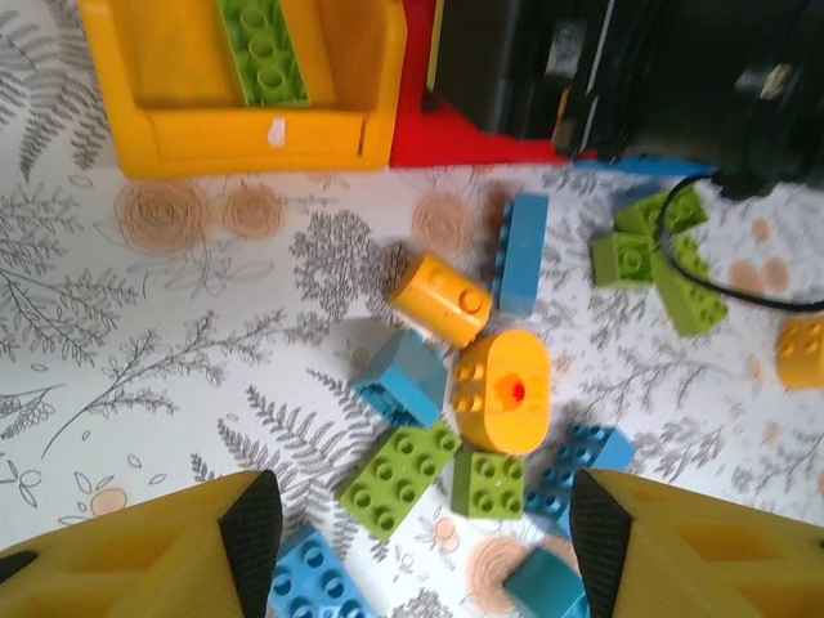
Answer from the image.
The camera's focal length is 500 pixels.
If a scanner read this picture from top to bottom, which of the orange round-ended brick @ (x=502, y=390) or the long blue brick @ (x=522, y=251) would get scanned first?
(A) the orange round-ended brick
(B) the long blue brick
B

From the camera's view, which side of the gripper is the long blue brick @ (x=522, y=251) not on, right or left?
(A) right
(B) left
B

